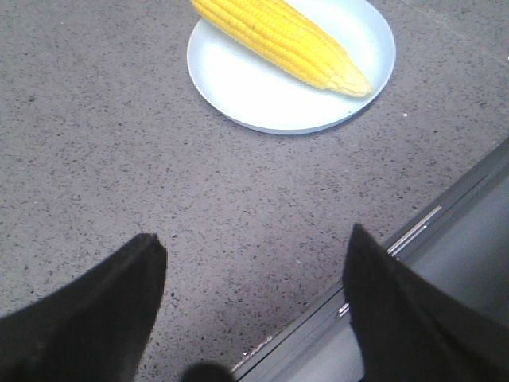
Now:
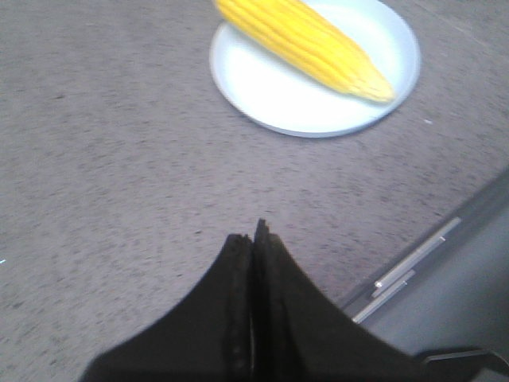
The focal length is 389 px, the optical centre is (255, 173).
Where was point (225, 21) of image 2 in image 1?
[201, 17]
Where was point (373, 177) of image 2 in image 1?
[351, 173]
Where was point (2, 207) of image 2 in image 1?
out of view
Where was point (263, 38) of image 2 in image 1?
[237, 34]
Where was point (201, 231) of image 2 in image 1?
[177, 234]
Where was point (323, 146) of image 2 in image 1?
[300, 143]
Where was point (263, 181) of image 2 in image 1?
[240, 181]
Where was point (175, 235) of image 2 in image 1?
hidden
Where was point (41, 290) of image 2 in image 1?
[15, 299]
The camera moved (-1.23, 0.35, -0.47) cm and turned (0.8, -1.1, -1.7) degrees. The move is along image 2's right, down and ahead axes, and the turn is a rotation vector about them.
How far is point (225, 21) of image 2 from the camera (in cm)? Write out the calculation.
Match in image 1: (201, 17)
Lens distortion: small
Without the rotation = (201, 17) rotated by (-0.8, 1.1, 1.7) degrees = (213, 22)
Parallax in x = 213 - 225 = -12 px
Pixels from centre = 213 - 255 = -42 px
Depth = (focal length · move right - pixels from centre · move ahead) / parallax = (389 · (-1.23) - (-42) · (-0.47)) / (-12) = (-478.47 - 19.74) / (-12) = -498.21 / (-12) = 41.5 cm
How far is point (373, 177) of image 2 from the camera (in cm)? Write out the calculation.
Match in image 1: (351, 173)
Lens distortion: small
Without the rotation = (351, 173) rotated by (-0.8, 1.1, 1.7) degrees = (359, 181)
Parallax in x = 359 - 373 = -14 px
Pixels from centre = 359 - 255 = 104 px
Depth = (focal length · move right - pixels from centre · move ahead) / parallax = (389 · (-1.23) - 104 · (-0.47)) / (-14) = (-478.47 - (-48.88)) / (-14) = -429.59 / (-14) = 30.7 cm
